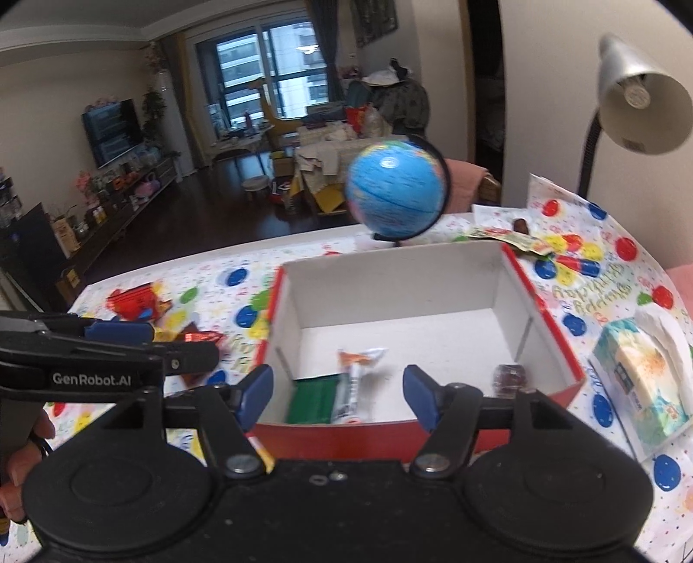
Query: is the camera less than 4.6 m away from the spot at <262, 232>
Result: Yes.
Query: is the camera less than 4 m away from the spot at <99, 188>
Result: Yes.
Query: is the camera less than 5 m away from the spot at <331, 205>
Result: Yes.
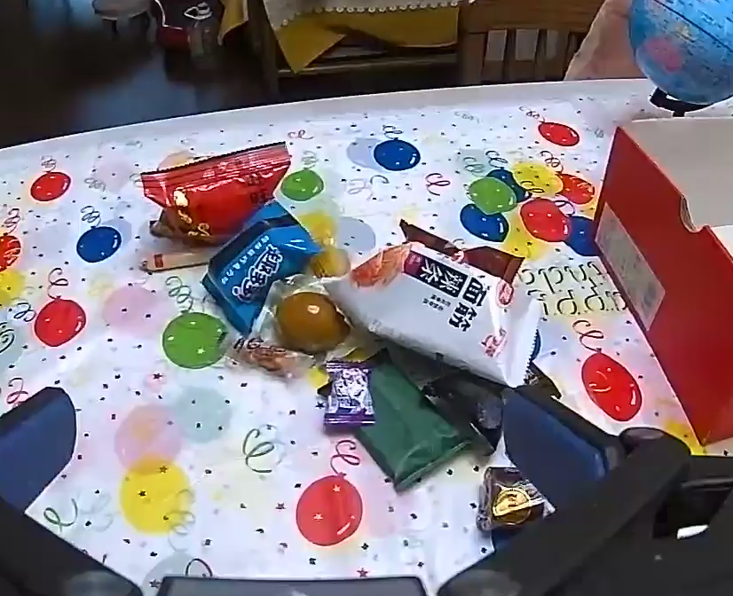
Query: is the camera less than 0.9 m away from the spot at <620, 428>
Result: Yes.
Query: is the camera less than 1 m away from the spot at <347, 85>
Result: No.
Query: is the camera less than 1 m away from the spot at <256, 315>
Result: Yes.
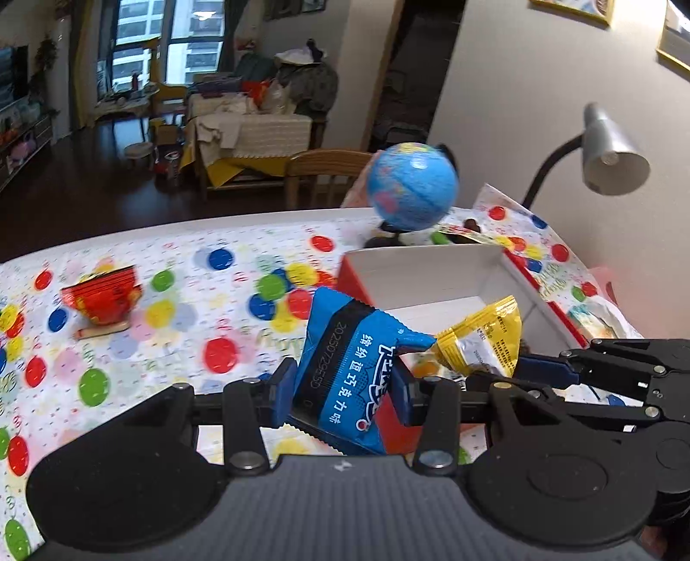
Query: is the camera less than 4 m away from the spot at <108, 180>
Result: Yes.
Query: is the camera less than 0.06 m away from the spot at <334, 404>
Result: No.
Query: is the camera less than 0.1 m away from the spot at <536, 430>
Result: Yes.
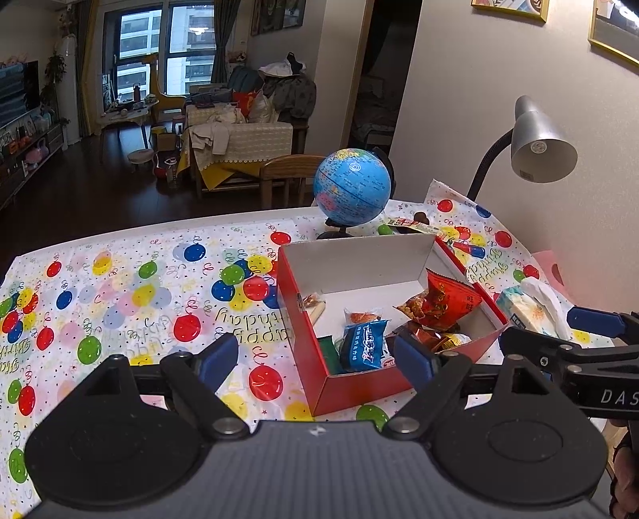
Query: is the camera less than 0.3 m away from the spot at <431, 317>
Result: No.
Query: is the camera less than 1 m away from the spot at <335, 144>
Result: No.
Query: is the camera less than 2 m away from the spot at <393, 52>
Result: No.
